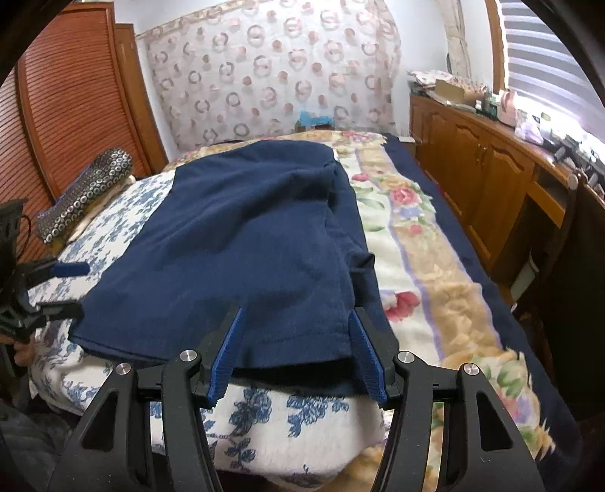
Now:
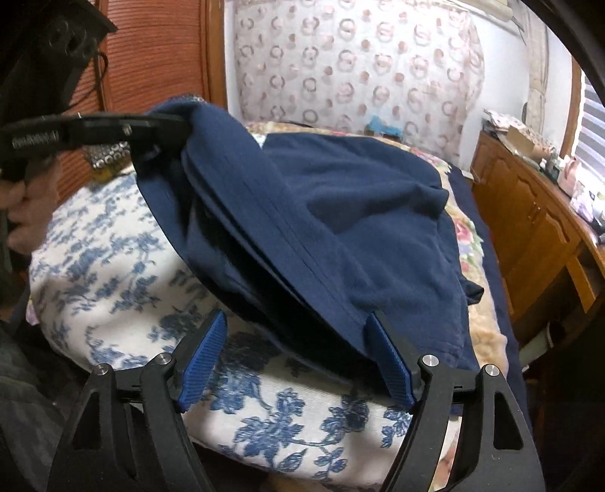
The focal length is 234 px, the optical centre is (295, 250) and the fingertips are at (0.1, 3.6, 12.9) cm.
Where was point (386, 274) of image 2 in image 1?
[261, 274]
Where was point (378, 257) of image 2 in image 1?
[255, 258]
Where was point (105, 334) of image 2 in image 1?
[73, 376]
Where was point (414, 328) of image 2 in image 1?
[283, 322]
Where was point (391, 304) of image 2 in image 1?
[258, 303]
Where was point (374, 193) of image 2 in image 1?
[250, 196]
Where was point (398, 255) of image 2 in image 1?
[273, 250]
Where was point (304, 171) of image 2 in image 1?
[203, 195]
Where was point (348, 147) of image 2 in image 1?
[244, 157]
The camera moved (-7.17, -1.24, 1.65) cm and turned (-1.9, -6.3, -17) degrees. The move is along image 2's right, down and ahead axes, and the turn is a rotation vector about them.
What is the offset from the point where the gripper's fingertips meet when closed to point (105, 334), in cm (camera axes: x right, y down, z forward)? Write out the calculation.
Match in image 1: (73, 376)
Lens distortion: too large to triangulate
Depth ≈ 13.2 cm
Right of the camera ≈ -15.4 cm
Down from the camera ≈ 6.8 cm
From the fingertips = (right, down, depth) - fingertips = (-15.4, 6.8, 13.2) - (0.1, 3.6, 12.9) = (-15.5, 3.2, 0.3) cm
Between the fingers? no
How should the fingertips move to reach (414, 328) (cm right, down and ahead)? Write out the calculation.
Match in image 1: (283, 322)
Lens distortion: too large to triangulate
Depth ≈ 11.8 cm
Right of the camera ≈ 6.9 cm
Down from the camera ≈ 4.5 cm
From the fingertips = (right, down, depth) - fingertips = (6.9, 4.5, 11.8) - (0.1, 3.6, 12.9) = (6.8, 0.9, -1.1) cm
Between the fingers? no
